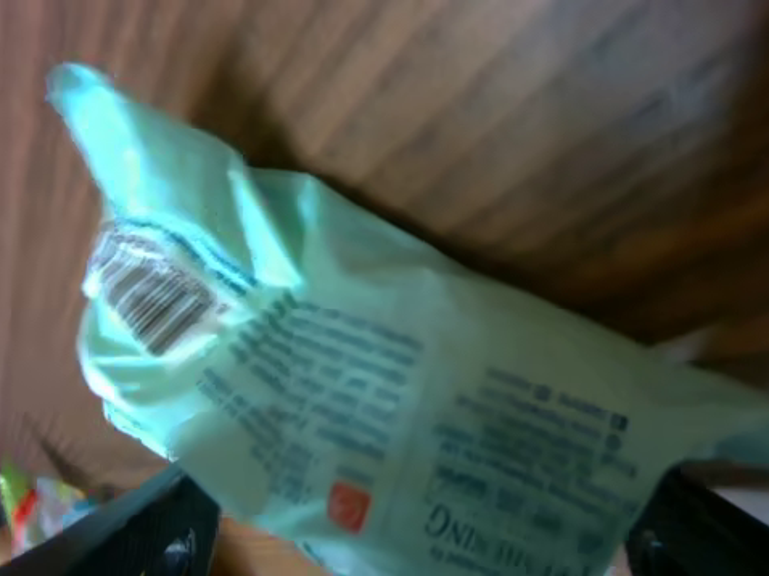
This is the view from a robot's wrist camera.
am i left of the barcode
a: No b: Yes

a: No

